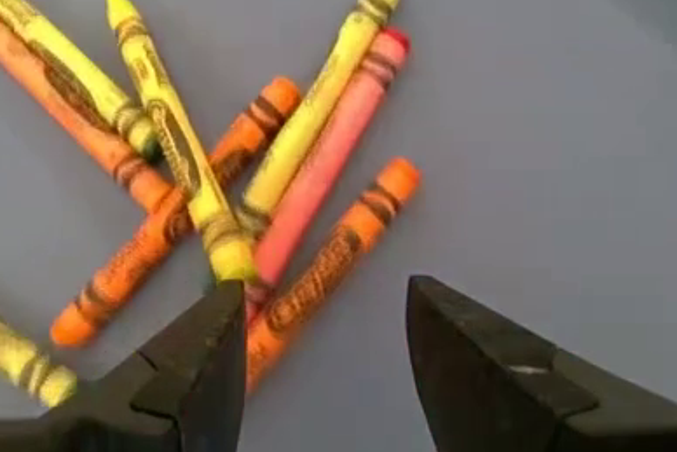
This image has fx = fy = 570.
If the camera photo were rotated 360 degrees, which side of the pink-red crayon at (382, 61) would the orange paper-wrapped crayon at (116, 281) appear on: left or right?

Left

With left and right reversed by mistake, which of the yellow crayon at (227, 245) or the orange paper-wrapped crayon at (116, 281) would be picked as 'the one on the left'?

The yellow crayon

Poking the yellow crayon at (227, 245) so it drifts away from the pink-red crayon at (382, 61): left or right side, as the camera sees it?

Right

